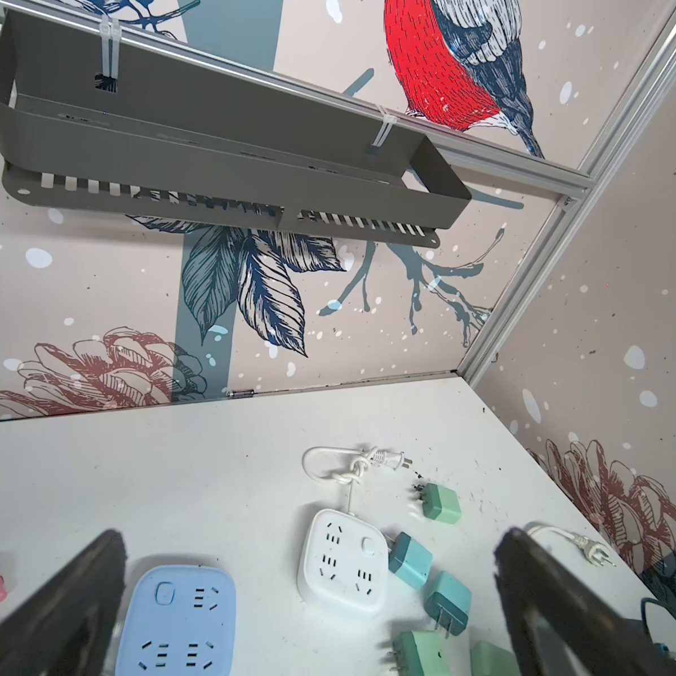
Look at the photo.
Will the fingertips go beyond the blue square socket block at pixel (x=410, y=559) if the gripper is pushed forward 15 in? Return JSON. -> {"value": true}
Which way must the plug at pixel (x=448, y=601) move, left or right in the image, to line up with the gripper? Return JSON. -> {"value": "left"}
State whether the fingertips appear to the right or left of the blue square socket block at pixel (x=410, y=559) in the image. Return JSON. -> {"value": "left"}
